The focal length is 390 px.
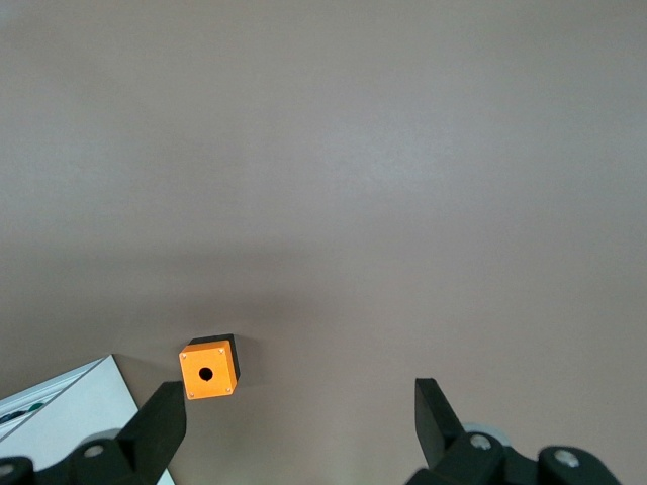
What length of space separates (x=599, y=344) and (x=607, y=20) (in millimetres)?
526

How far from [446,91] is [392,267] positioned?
0.29 metres

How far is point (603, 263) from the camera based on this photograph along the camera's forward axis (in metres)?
0.65

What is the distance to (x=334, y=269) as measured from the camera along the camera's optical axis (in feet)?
2.14

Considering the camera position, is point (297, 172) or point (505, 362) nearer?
point (297, 172)

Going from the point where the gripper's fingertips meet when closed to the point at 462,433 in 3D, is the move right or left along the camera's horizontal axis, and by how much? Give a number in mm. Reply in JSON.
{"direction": "right", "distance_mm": 50}

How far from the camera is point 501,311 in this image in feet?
2.17

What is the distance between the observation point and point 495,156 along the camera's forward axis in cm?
62.8

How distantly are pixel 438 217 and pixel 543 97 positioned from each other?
0.822 ft

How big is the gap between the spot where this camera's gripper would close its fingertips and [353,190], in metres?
0.50

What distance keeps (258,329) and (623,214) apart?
0.64 m

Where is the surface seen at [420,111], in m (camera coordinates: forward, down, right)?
(0.618, -0.210, 0.149)

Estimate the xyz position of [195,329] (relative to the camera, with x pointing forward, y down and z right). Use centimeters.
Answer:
(66.5, 14.6, -22.2)

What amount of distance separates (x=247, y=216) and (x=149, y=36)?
31.5cm

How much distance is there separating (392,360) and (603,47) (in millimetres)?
602

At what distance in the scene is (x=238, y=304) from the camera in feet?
2.16

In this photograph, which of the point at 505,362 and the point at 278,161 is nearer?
the point at 278,161

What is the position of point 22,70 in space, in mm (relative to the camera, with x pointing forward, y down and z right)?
(607, -272, -474)

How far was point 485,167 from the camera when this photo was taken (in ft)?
2.07

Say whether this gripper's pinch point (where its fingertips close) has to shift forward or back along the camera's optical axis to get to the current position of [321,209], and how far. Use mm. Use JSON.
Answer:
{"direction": "forward", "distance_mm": 475}

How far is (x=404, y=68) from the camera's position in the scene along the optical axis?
60.9 cm

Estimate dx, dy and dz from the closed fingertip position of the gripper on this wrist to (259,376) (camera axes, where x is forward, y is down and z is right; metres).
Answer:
(0.513, 0.170, -0.104)

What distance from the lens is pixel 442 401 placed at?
0.425ft

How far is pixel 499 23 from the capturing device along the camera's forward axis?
0.60m
